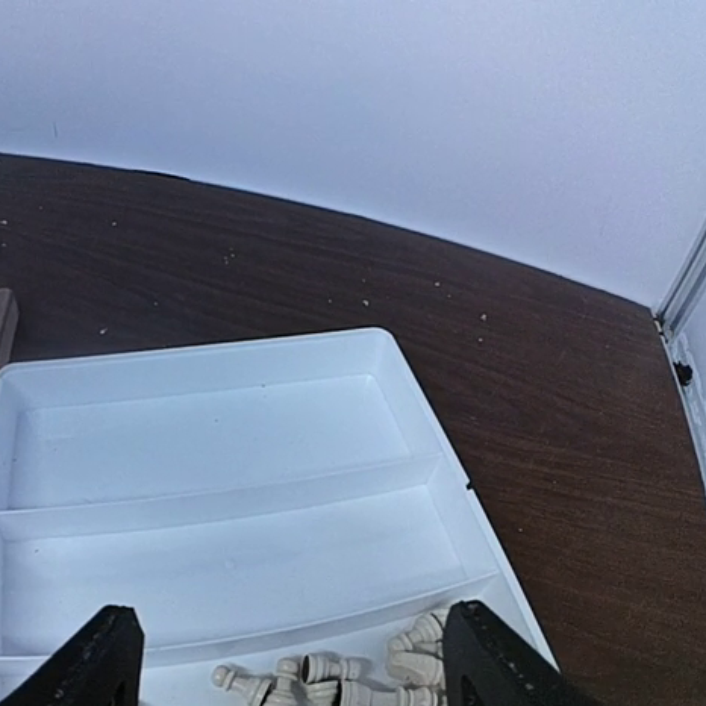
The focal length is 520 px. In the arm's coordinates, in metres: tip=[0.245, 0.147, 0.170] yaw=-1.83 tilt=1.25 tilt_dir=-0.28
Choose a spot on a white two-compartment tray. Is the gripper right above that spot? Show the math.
White two-compartment tray: pixel (265, 496)
Spot straight below the gripper: below the image
Gap right in the image: about -0.005 m
Gap up in the image: about 0.127 m
Image right, in the arm's axes = (cos(yaw), sin(yaw)) = (cos(-1.83), sin(-1.83)) = (-0.256, -0.967)
Image up, in the arm's axes = (-sin(yaw), cos(yaw)) = (0.967, -0.256)
Move = gap right * image right + gap up * image up = -0.005 * (-0.256, -0.967) + 0.127 * (0.967, -0.256) = (0.124, -0.028) m
Target = tip + move = (0.245, 0.147) + (0.124, -0.028) = (0.369, 0.119) m
Distance to move = sqrt(0.124^2 + (-0.028)^2) = 0.127 m
Lined up (within 0.02 m)? 0.127 >= 0.02, so no
